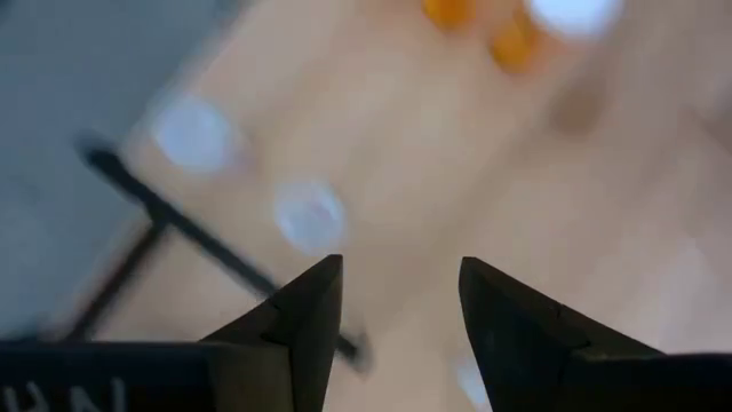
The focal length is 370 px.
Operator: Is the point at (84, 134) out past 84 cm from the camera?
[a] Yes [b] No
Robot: [a]
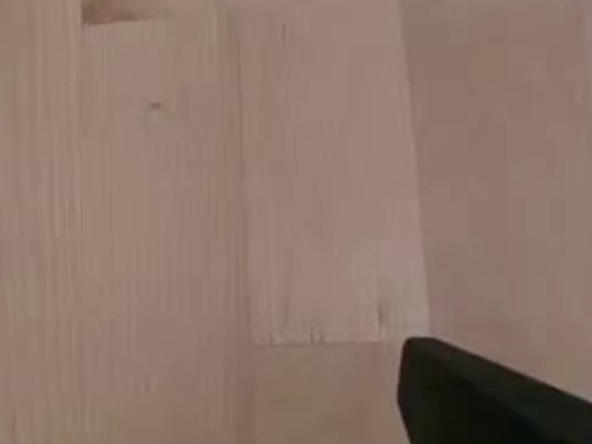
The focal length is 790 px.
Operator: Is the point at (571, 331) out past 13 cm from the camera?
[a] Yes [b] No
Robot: [a]
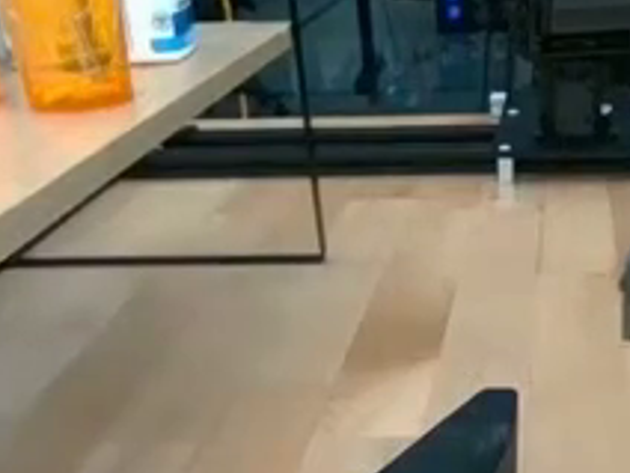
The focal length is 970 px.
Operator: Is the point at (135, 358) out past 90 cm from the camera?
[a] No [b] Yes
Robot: [a]
